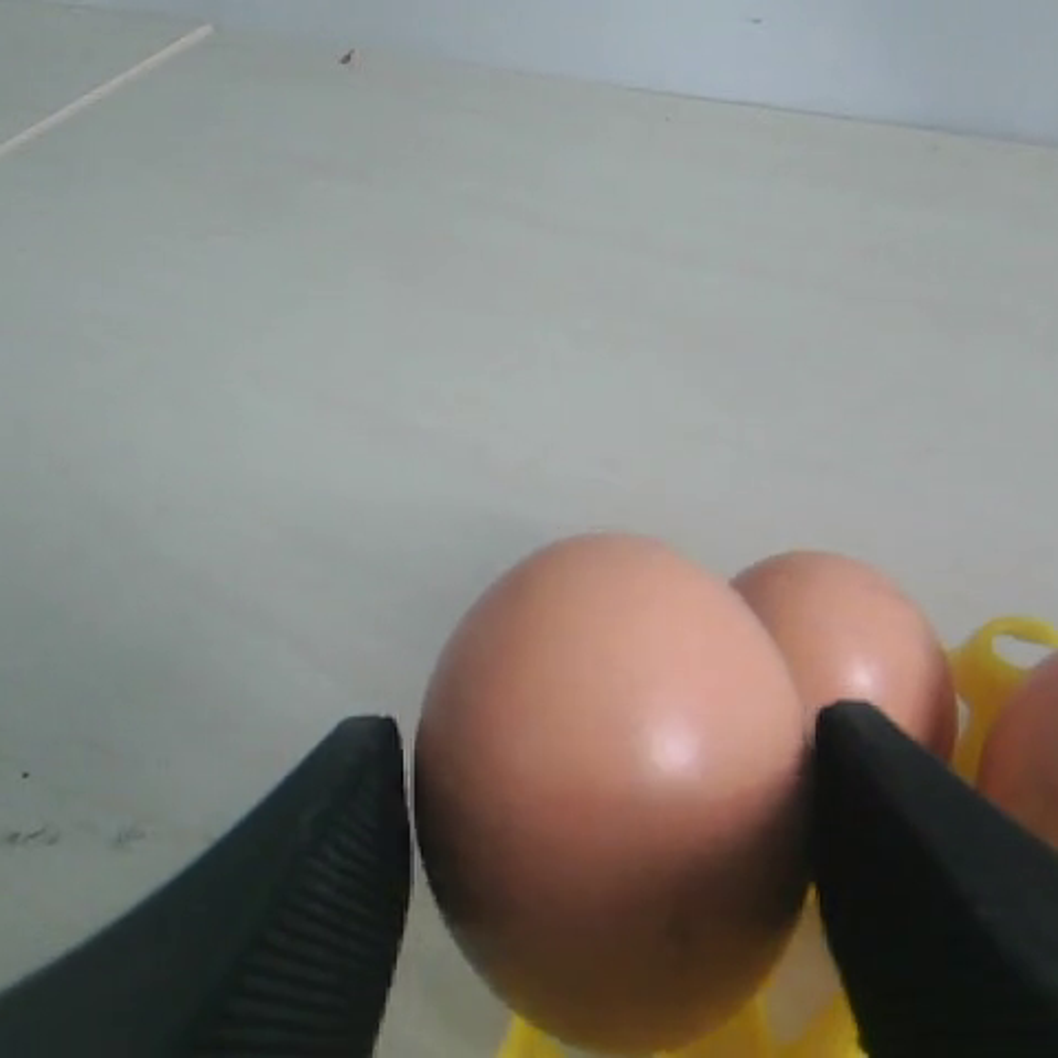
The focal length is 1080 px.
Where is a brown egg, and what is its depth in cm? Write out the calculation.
Pixel: (611, 748)
Edge pixels: (415, 800), (802, 788)
Apparent size = sqrt((802 - 415)^2 + (800 - 788)^2) = 387 px
True size: about 3.9 cm
Distance = focal length * true size / apparent size = 1080 * 3.9 / 387 = 10.9 cm
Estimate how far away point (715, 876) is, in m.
0.10
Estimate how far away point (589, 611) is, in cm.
10.7
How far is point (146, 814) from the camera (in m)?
0.25
